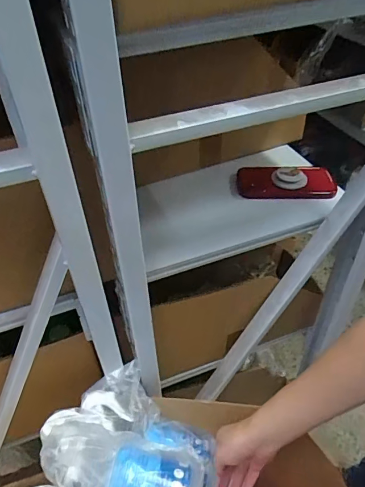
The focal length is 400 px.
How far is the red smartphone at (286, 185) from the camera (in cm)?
66.8
